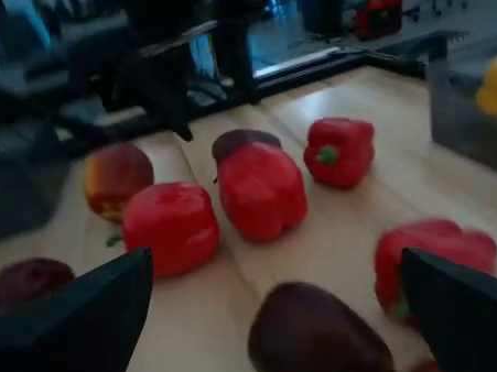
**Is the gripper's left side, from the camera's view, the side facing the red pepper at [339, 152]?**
no

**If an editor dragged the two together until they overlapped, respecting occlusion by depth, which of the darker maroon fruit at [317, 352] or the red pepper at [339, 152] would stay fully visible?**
the darker maroon fruit

